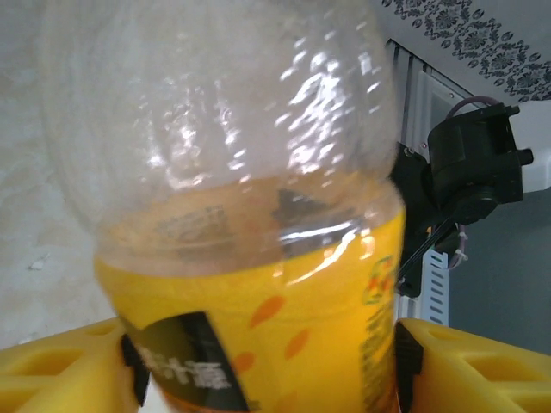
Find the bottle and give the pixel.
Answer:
(259, 285)

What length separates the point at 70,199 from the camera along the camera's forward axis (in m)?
0.265

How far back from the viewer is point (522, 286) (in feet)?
1.507

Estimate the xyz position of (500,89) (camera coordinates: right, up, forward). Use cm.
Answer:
(39.1, 20.4, 56.7)

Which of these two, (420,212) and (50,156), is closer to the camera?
(50,156)

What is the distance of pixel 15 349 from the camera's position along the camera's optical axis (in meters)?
0.070

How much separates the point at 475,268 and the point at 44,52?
1.753 ft

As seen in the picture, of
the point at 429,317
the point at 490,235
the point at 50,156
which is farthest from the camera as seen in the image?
the point at 490,235

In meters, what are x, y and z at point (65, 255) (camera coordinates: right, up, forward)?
(-0.152, -0.034, 0.249)

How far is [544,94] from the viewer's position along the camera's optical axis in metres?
0.557

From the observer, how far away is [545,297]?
18.62 inches

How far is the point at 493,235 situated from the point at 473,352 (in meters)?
0.490

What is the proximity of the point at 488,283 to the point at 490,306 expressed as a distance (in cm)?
3.1

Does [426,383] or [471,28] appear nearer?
[426,383]

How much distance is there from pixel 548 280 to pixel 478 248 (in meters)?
0.142

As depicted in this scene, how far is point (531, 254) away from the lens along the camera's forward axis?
49.5 cm

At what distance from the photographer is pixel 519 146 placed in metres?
0.266

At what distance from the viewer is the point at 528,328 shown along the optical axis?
43.4 centimetres
